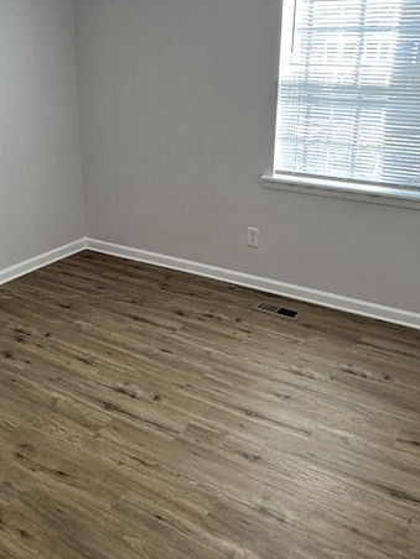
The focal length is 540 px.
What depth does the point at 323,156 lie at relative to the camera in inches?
127

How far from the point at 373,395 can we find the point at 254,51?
205cm

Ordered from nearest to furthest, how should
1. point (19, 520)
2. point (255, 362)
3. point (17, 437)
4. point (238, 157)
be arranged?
point (19, 520) < point (17, 437) < point (255, 362) < point (238, 157)

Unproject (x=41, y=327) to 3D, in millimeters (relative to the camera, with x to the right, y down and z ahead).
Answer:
(-991, 276, 3117)

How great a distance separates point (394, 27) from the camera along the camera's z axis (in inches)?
110

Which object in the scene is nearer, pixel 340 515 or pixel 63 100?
pixel 340 515

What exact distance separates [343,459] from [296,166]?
5.94 ft

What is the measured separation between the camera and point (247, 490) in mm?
2019

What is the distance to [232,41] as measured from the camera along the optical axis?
10.6ft

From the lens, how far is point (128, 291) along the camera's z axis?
3.60 metres

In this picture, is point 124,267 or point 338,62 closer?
point 338,62

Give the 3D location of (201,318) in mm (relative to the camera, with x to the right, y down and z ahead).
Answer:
(-60, 230, 3268)

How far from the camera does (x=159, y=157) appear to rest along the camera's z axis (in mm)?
3746

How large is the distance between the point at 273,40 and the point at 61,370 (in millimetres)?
2204

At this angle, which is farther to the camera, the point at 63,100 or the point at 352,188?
the point at 63,100

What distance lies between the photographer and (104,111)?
12.7ft

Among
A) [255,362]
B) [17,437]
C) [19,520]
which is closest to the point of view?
[19,520]

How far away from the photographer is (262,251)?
3.58m

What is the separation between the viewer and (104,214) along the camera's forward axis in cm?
417

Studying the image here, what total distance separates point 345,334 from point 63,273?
1993mm

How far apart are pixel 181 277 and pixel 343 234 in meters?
1.18

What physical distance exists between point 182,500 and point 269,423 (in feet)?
1.87

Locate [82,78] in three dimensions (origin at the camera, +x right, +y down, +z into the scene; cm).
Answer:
(-95, -149, 387)
